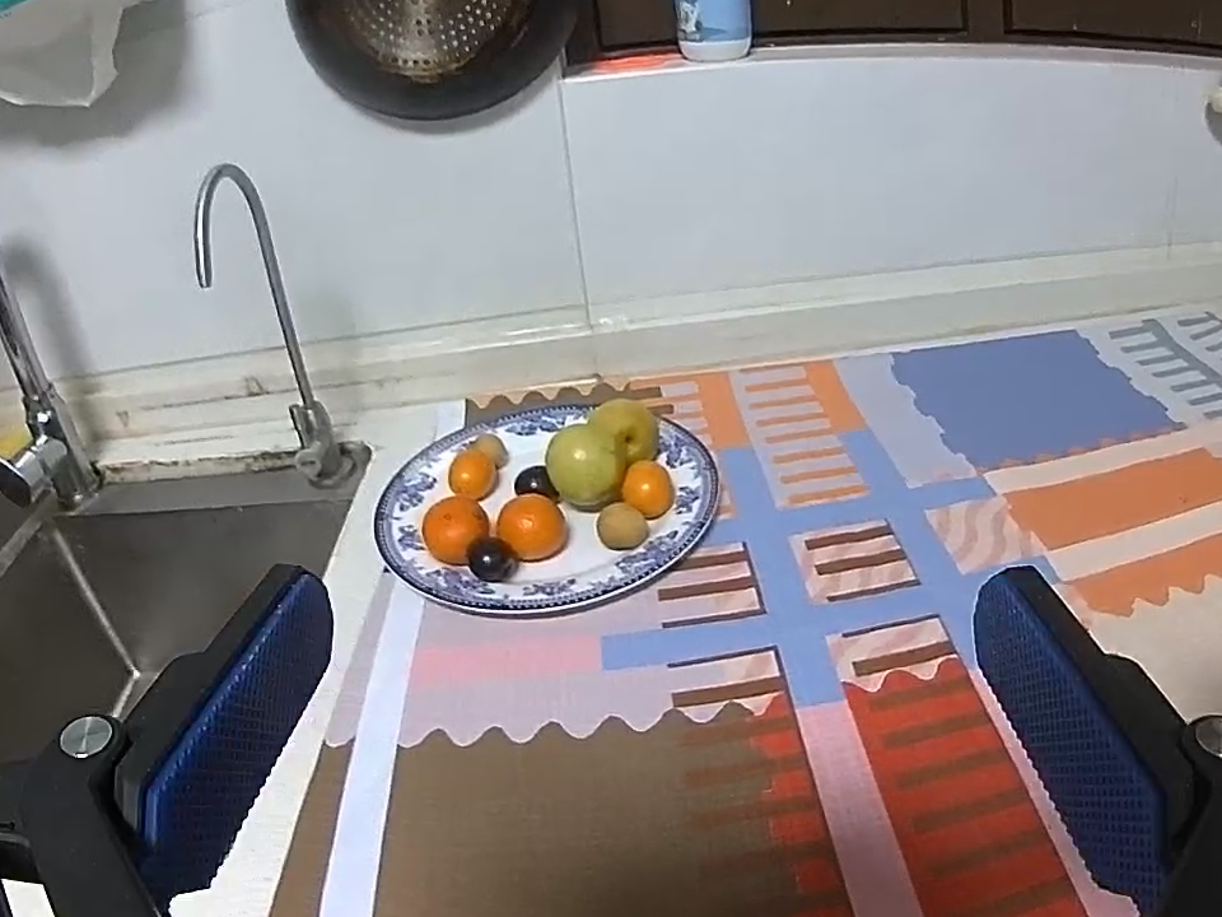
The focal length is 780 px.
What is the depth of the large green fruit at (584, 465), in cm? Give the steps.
Physical span: about 5.1 cm
Opposite edges: (571, 426), (598, 507)
Span in pixels = sqrt((598 - 571)^2 + (507 - 426)^2) = 85 px
Depth = focal length * physical span / span in pixels = 780 * 5.1 / 85 = 46.8 cm
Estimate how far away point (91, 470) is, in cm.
57.7
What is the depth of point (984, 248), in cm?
66.1
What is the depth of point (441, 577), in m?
0.42
